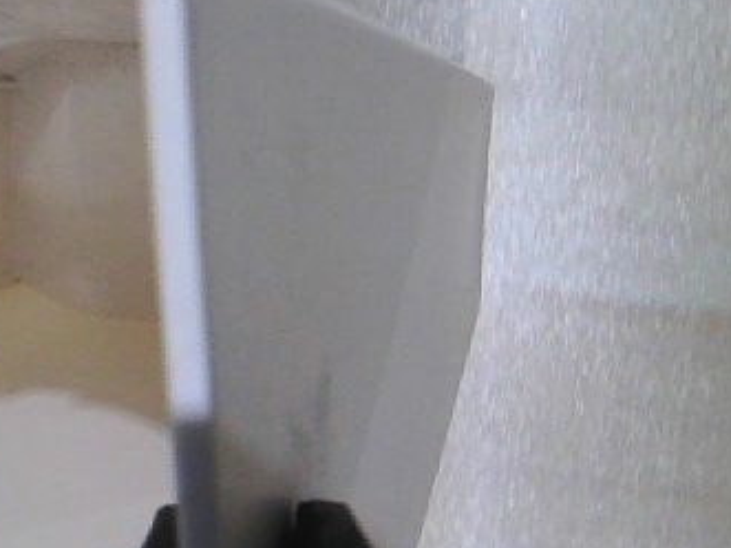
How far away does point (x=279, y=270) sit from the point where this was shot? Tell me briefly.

Looks like 106 millimetres.

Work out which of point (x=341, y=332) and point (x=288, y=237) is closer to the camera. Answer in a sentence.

That's point (x=288, y=237).

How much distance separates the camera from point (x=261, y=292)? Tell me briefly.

Around 100 millimetres.

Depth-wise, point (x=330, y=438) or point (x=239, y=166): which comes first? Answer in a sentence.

Point (x=239, y=166) is closer to the camera.

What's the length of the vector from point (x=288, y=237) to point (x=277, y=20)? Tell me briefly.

roughly 21 millimetres

